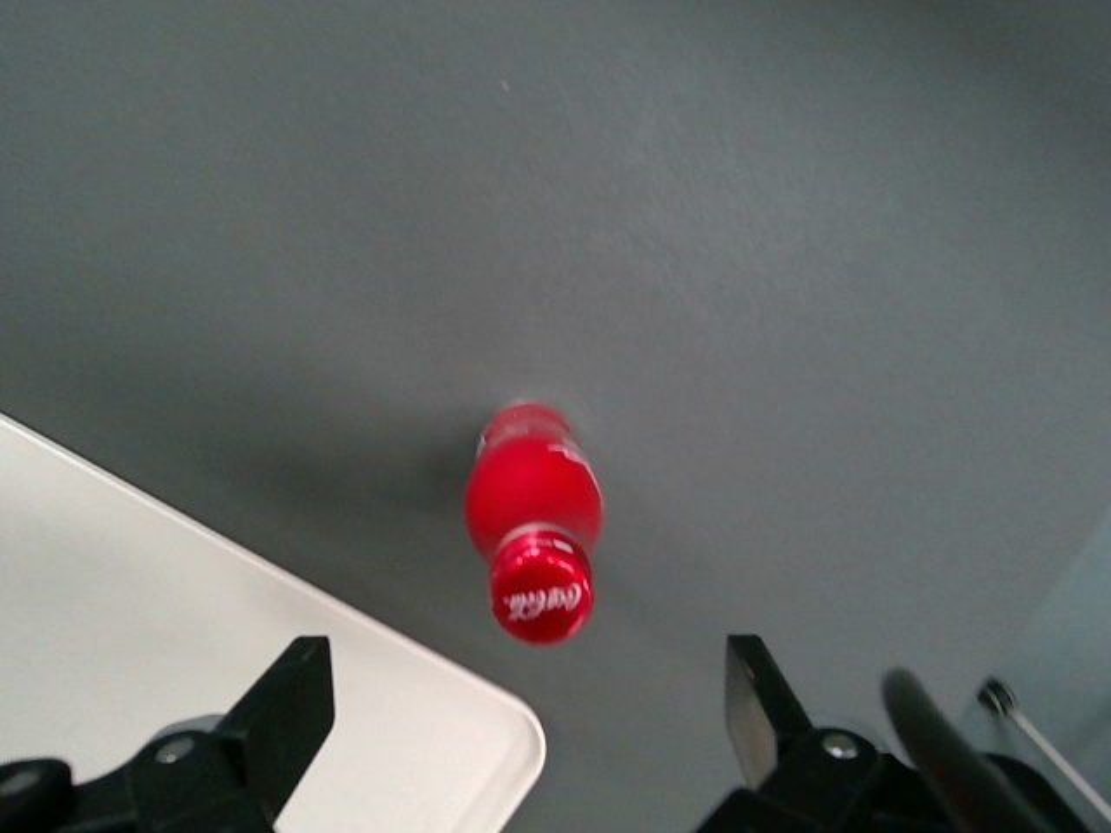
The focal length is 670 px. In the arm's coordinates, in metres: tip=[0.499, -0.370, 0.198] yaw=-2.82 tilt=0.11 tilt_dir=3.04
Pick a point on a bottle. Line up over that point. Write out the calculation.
Bottle: at (535, 519)
Where the gripper would land: (519, 616)
Gap right in the image ≈ 0.006 m
Gap up in the image ≈ 0.017 m
Image right, in the arm's axes = (cos(yaw), sin(yaw)) = (cos(-2.82), sin(-2.82)) = (-0.949, -0.316)
Image up, in the arm's axes = (-sin(yaw), cos(yaw)) = (0.316, -0.949)
Move = gap right * image right + gap up * image up = 0.006 * (-0.949, -0.316) + 0.017 * (0.316, -0.949) = (0.000, -0.018) m
Target = tip + move = (0.499, -0.370) + (0.000, -0.018) = (0.499, -0.388) m
Length of the move = sqrt(0.000^2 + (-0.018)^2) = 0.018 m
Lined up before the move (within 0.02 m)? 0.018 < 0.02, so yes
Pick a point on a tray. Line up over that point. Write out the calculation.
Tray: at (386, 722)
Where the gripper would land: (519, 616)
Gap right in the image ≈ -0.071 m
Gap up in the image ≈ -0.143 m
Image right, in the arm's axes = (cos(yaw), sin(yaw)) = (cos(-2.82), sin(-2.82)) = (-0.949, -0.316)
Image up, in the arm's axes = (-sin(yaw), cos(yaw)) = (0.316, -0.949)
Move = gap right * image right + gap up * image up = -0.071 * (-0.949, -0.316) + (-0.143) * (0.316, -0.949) = (0.022, 0.158) m
Target = tip + move = (0.499, -0.370) + (0.022, 0.158) = (0.521, -0.212) m
Length of the move = sqrt(0.022^2 + 0.158^2) = 0.160 m
Lined up before the move (within 0.02 m)? 0.160 >= 0.02, so no
